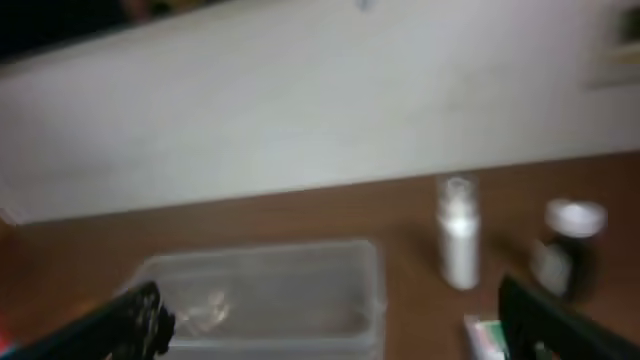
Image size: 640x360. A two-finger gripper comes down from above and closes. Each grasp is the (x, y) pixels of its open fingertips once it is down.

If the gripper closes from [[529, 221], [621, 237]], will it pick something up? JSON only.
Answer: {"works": true}

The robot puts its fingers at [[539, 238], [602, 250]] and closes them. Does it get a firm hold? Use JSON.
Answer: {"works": false, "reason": "slips"}

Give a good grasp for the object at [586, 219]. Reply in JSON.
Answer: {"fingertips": [[545, 224], [600, 240]]}

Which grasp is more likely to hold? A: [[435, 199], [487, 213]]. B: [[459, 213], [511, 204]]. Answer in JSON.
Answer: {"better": "A", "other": "finger_hits_object"}

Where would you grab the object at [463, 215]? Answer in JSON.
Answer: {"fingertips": [[432, 215], [482, 205]]}

